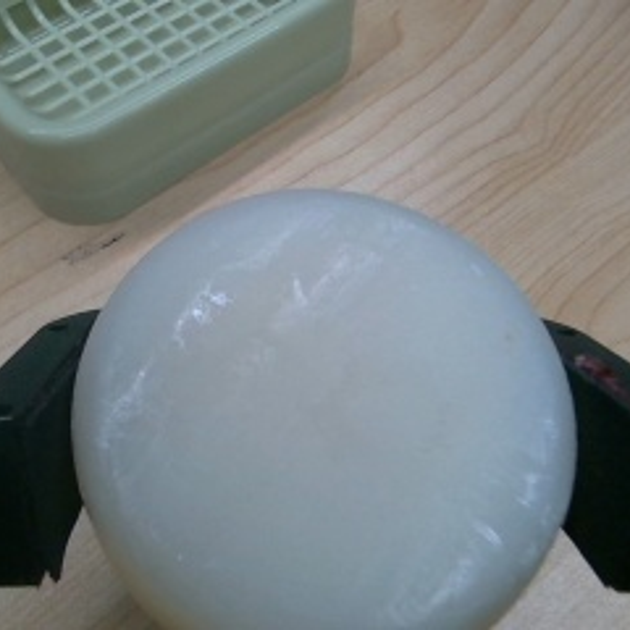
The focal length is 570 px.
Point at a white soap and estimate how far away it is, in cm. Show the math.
Pixel: (326, 426)
Edge pixels: (74, 410), (570, 410)
Apparent size = 570 - 74 = 496 px
Actual size: about 5.4 cm
Distance = focal length * actual size / apparent size = 570 * 5.4 / 496 = 6.2 cm
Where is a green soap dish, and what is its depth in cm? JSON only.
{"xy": [137, 98], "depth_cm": 14.9}
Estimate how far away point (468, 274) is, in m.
0.065
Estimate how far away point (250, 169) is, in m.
0.178
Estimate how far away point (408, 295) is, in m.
0.063
